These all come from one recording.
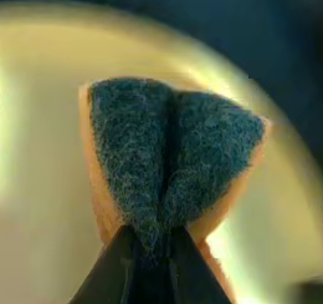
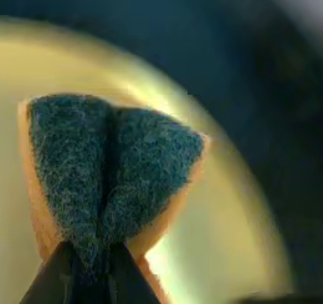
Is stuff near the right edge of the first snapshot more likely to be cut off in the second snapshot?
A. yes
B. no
B
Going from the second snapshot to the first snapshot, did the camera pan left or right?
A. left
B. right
A
